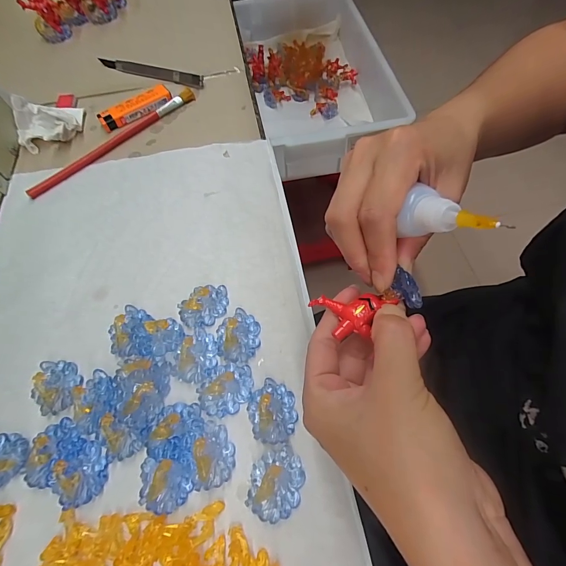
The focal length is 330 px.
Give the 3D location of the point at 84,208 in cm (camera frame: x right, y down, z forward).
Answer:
(-18.1, -6.8, 29.6)

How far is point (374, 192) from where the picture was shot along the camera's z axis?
15.8 centimetres

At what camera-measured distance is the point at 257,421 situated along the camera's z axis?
0.205 meters

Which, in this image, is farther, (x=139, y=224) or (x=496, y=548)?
(x=139, y=224)

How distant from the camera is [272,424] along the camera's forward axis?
8.06 inches

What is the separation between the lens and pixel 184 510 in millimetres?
191

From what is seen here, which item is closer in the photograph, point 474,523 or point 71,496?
point 474,523

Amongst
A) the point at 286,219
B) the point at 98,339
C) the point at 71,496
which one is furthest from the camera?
the point at 286,219

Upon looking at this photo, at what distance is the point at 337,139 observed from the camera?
52.0 cm

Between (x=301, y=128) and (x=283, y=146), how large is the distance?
21.0 centimetres

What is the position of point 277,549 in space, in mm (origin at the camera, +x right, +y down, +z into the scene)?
(-3, 146, 179)

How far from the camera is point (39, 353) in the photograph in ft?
0.784

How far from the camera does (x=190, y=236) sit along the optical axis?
28.0 centimetres

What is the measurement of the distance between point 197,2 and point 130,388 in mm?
560

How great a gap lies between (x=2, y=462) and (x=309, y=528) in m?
0.189

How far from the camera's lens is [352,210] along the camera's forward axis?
165 mm

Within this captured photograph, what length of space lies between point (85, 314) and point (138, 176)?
0.142m

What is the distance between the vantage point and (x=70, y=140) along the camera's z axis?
0.350 m

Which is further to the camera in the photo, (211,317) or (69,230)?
(69,230)

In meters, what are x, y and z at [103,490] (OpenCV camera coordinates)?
(-0.109, 0.125, 0.197)

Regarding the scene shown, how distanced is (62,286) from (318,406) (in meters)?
0.229

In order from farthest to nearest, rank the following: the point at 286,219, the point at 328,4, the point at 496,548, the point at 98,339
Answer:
the point at 328,4
the point at 286,219
the point at 98,339
the point at 496,548

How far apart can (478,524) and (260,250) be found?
208mm
